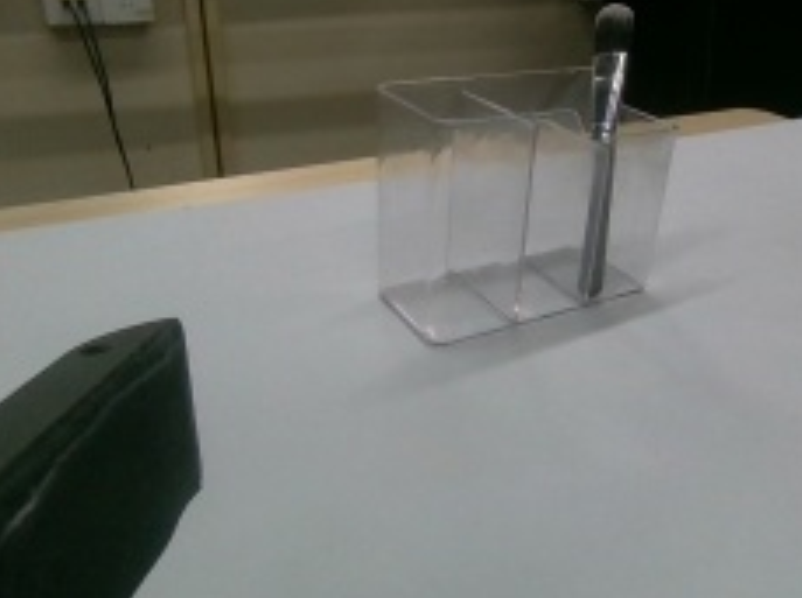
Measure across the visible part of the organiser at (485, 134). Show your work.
Real span ≈ 13.2 cm
Edge pixels: (379, 204), (660, 204)
Span in the image = 660 - 379 = 281 px
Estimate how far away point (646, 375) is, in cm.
32.2
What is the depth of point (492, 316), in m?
0.34
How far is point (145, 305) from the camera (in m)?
0.35
